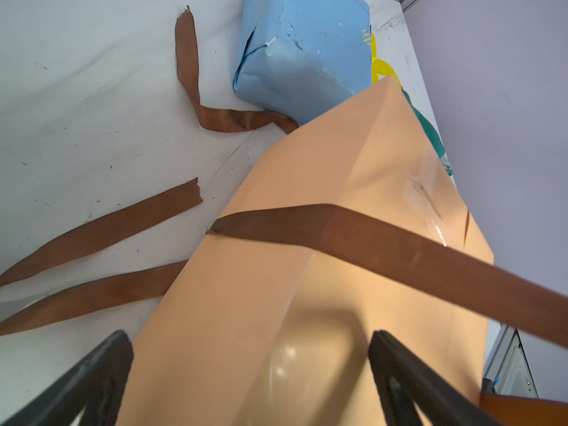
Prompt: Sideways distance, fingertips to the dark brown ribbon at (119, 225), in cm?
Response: left: 10.2 cm

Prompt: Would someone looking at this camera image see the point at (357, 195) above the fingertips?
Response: yes

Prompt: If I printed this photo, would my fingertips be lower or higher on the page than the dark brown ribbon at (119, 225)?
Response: lower

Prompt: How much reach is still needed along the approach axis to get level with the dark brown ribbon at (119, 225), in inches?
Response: 3.8 in

